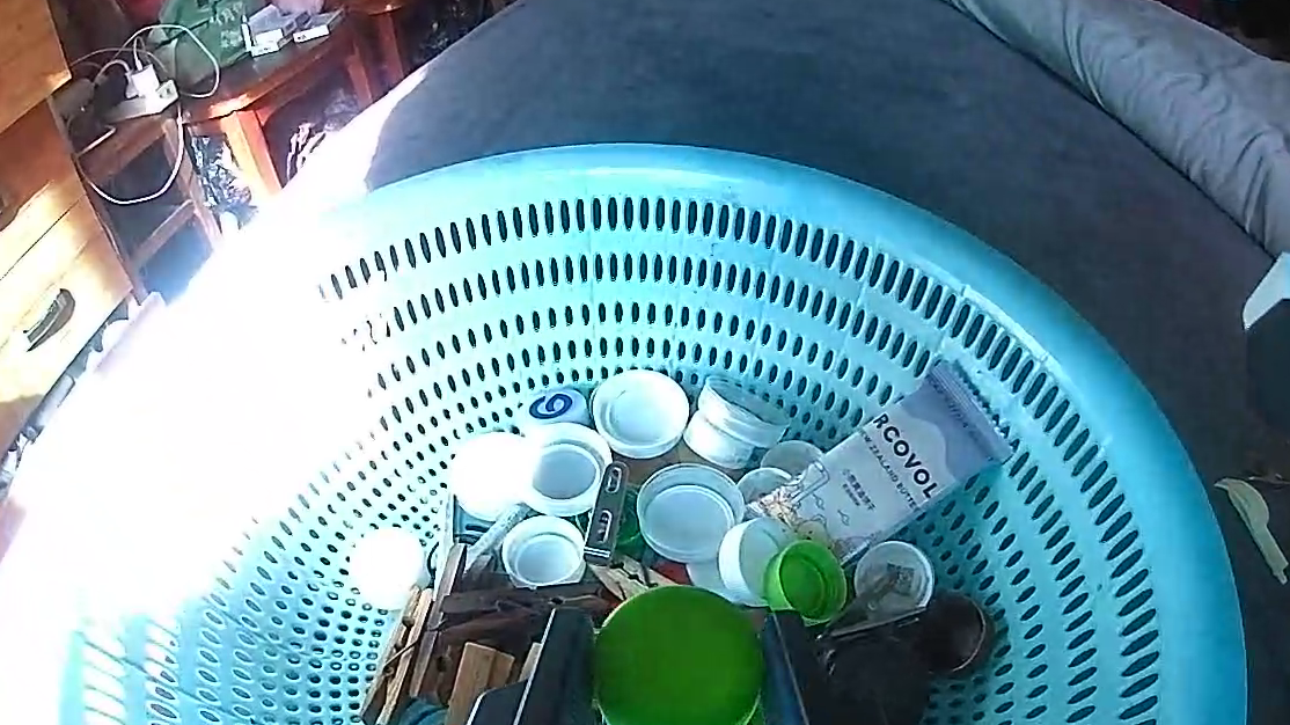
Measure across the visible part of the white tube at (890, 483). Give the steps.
Physical size ≈ 4.0 cm
Edge pixels: (855, 430), (913, 519)
Size in pixels = √((913 - 855)² + (519 - 430)²) = 106 px
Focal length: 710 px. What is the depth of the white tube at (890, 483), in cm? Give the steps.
Distance from the camera = focal length · physical size / size in pixels = 710 · 4.0 / 106 = 26.8 cm
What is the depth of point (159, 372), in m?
0.216
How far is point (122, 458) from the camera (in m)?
0.196
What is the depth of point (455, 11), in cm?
144.3
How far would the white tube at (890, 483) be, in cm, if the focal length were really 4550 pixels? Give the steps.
Distance from the camera = focal length · physical size / size in pixels = 4550 · 4.0 / 106 = 171.7 cm
